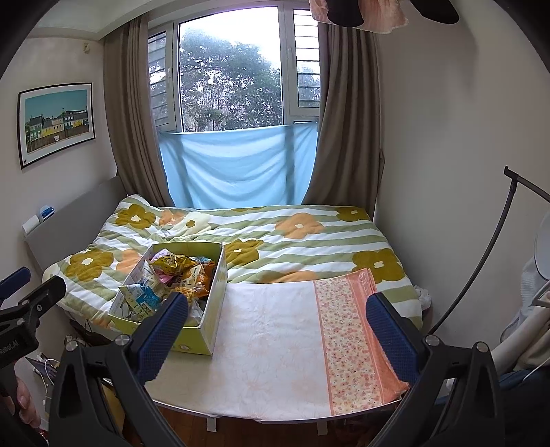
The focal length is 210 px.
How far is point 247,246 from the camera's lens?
44.73 inches

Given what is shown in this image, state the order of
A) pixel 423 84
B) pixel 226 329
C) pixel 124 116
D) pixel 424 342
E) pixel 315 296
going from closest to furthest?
1. pixel 424 342
2. pixel 226 329
3. pixel 315 296
4. pixel 423 84
5. pixel 124 116

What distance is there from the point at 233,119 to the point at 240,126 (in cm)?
8.7

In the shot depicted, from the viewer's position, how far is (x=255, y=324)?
499mm

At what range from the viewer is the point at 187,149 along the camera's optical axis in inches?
61.31

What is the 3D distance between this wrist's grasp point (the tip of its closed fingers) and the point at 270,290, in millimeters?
493

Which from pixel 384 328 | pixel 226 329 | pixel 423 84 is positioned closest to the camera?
pixel 384 328

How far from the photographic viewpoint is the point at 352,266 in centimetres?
92.4

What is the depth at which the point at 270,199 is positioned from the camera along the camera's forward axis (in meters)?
1.789

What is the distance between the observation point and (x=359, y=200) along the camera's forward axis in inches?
61.39

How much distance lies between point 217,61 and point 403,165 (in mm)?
1598

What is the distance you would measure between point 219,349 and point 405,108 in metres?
1.441

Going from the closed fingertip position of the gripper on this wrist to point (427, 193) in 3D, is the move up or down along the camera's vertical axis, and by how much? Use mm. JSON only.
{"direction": "up", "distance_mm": 243}

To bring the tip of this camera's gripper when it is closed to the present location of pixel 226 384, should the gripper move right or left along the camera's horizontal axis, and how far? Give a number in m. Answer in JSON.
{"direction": "left", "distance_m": 0.104}

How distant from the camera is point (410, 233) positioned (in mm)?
1033

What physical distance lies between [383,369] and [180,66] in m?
2.174

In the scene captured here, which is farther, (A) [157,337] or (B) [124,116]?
(B) [124,116]

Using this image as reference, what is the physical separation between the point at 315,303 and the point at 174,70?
1937 mm

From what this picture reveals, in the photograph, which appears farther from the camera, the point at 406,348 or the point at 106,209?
the point at 106,209

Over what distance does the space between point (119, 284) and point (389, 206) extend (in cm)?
168.9

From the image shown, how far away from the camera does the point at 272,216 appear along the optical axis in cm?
137.9

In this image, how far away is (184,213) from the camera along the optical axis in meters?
1.472

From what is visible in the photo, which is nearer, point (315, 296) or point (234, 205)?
point (315, 296)

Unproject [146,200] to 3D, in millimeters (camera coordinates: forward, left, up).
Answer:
(1445, 1039, 269)

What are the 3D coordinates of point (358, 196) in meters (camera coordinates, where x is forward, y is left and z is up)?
(1.553, -0.653, 0.297)

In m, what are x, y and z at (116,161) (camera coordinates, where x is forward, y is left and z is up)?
(1.325, 1.352, 0.617)

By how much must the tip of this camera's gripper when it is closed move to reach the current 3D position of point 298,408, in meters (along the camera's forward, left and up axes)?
(0.174, -0.042, -0.301)
